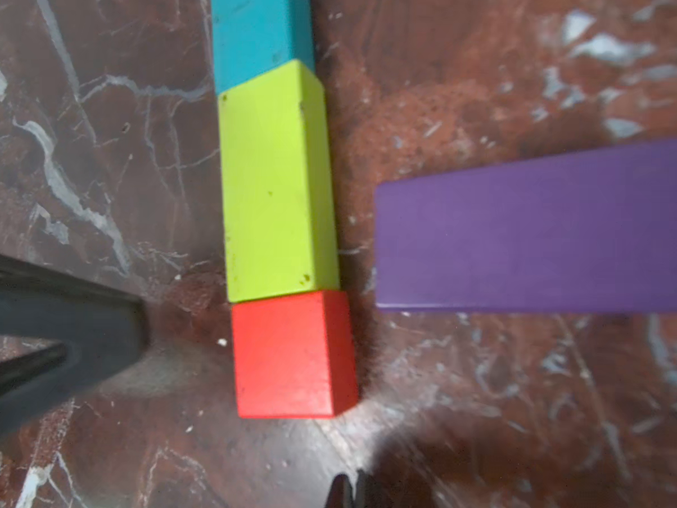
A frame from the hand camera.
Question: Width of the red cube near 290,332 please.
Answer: 3.3 centimeters

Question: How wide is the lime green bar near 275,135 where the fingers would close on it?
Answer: 3.2 centimeters

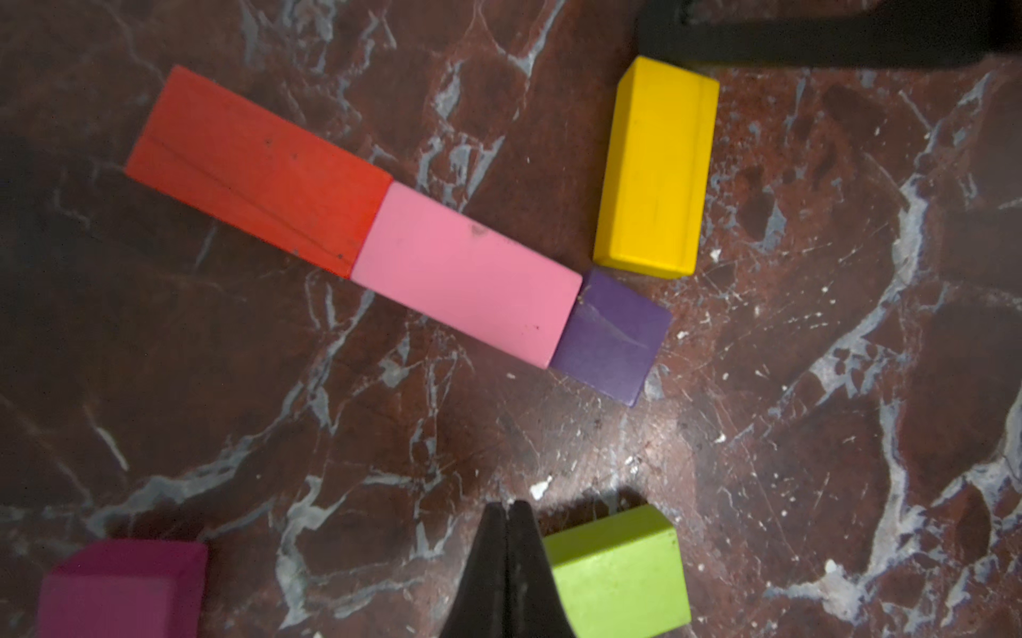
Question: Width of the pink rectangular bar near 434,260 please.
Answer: 2.8 centimeters

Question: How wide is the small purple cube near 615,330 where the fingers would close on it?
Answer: 2.9 centimeters

